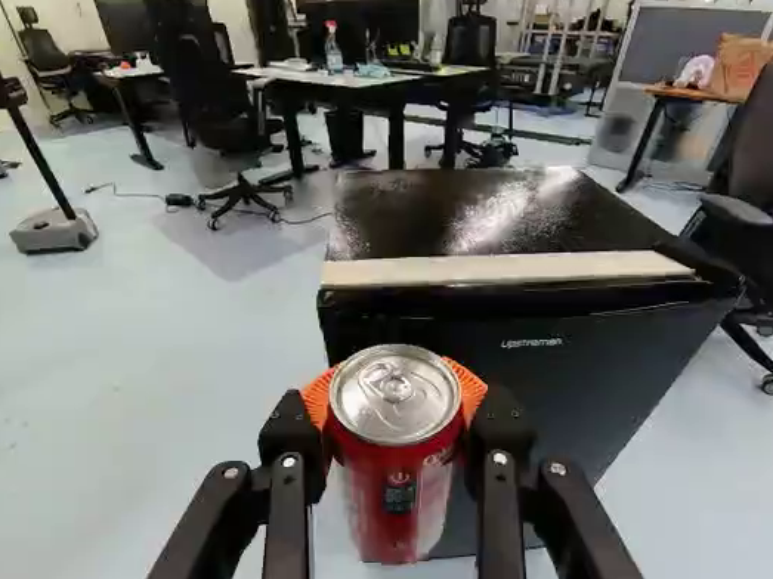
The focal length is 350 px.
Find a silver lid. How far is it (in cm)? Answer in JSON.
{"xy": [392, 393], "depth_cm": 15.0}
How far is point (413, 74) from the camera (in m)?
1.888
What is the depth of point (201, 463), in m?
1.027
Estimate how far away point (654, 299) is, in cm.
38.6
